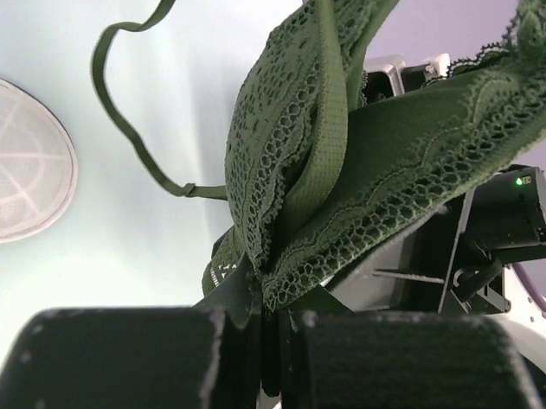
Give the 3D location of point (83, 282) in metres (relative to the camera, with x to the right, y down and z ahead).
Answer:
(-0.214, 0.088, 0.380)

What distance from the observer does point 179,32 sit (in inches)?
20.69

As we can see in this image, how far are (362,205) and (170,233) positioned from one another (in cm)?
42.5

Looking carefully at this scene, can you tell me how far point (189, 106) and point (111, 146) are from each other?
146 mm

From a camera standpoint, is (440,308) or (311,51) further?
(440,308)

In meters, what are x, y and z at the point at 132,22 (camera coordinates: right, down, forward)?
(-0.194, -0.252, 0.466)

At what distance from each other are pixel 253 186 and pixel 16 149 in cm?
36.0

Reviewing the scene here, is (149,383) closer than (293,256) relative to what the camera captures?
Yes

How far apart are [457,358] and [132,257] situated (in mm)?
444

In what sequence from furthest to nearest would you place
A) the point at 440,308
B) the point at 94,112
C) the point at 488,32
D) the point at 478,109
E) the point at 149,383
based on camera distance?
1. the point at 488,32
2. the point at 94,112
3. the point at 440,308
4. the point at 478,109
5. the point at 149,383

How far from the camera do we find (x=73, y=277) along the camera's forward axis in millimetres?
373

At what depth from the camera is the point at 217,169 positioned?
0.55 meters

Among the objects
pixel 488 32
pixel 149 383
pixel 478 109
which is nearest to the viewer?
pixel 149 383

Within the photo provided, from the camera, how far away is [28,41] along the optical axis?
0.37m

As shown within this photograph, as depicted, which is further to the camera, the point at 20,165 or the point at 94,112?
the point at 94,112

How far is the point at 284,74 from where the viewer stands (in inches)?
3.72

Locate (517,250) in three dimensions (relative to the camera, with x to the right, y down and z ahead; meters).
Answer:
(0.187, 0.035, 0.255)

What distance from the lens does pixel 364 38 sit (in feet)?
0.28

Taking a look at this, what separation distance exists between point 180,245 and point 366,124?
43.0 centimetres

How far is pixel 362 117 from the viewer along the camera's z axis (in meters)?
0.09

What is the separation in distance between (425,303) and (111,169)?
0.38 m

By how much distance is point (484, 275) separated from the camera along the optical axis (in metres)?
0.28

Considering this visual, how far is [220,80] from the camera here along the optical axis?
57.9cm
